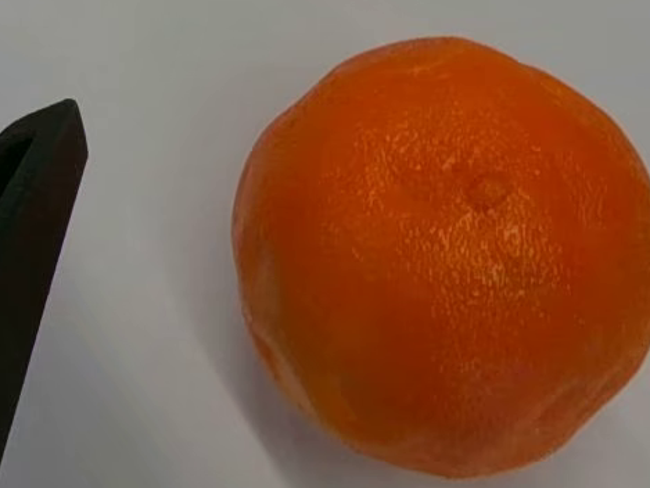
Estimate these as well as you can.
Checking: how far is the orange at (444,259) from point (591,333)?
1.1 inches
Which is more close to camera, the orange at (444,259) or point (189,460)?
the orange at (444,259)
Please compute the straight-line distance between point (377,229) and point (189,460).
2.9 inches
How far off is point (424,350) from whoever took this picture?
5.6 inches
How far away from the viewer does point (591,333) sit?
5.7 inches
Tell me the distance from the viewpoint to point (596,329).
5.7 inches
